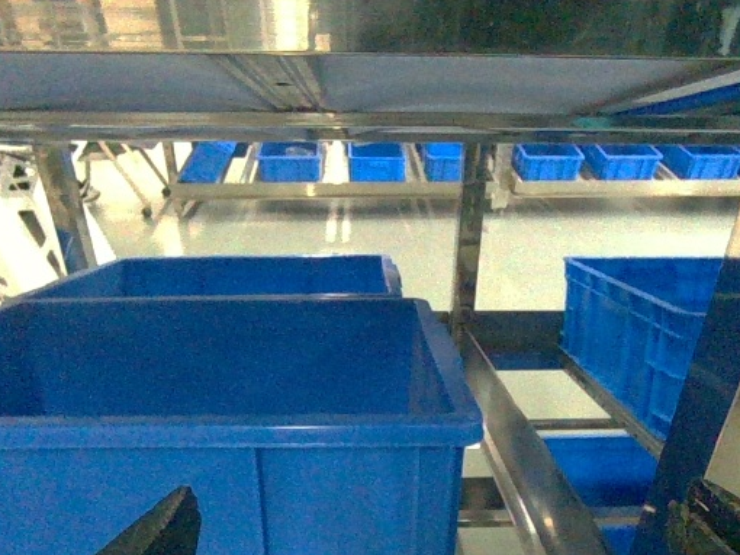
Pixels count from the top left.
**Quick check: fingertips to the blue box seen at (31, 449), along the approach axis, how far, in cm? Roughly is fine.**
20 cm

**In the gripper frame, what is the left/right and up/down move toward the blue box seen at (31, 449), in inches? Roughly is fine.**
left by 9 in and down by 6 in

